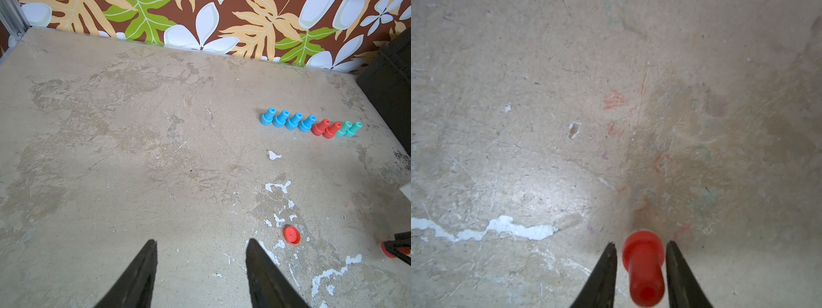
the depth at the red stamp at (642, 255) in centimeters? Tell me briefly.
About 9.5 cm from the camera.
